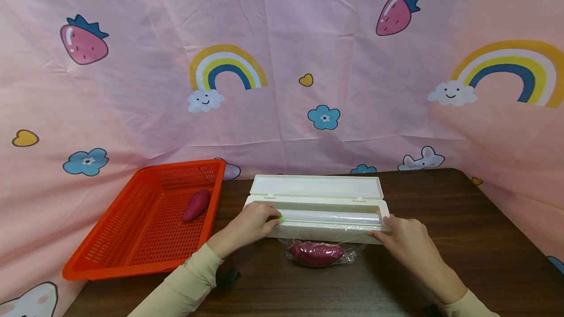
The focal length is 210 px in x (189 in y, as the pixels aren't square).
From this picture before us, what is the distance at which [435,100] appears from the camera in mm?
523

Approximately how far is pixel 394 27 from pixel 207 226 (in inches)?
23.97

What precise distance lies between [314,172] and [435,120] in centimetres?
37.5

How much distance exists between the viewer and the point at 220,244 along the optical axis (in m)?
0.376

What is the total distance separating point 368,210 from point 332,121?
26.0 cm

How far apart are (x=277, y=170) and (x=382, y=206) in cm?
33.6

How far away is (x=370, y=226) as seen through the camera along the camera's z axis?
451 millimetres

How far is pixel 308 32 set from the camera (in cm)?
44.4

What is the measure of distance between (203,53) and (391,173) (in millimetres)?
657

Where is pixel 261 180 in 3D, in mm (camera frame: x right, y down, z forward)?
(-55, 67, 594)

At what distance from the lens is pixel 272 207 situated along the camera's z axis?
44.9 cm

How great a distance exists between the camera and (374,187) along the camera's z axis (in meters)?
0.527

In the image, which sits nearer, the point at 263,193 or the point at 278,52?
the point at 278,52

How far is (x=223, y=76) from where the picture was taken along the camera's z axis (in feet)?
1.711

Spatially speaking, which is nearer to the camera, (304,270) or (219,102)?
(304,270)

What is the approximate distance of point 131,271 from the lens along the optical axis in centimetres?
45.9

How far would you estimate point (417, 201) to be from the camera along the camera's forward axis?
0.586 m

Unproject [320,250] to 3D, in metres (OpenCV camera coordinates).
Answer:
(0.080, 0.214, 0.448)

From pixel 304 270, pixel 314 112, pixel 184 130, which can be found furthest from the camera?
pixel 184 130

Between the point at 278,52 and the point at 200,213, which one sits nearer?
the point at 278,52

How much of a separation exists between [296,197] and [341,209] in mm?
111

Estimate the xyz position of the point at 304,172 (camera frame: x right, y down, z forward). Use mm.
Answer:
(73, 50, 707)

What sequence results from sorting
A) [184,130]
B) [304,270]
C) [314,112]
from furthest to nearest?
[184,130], [314,112], [304,270]
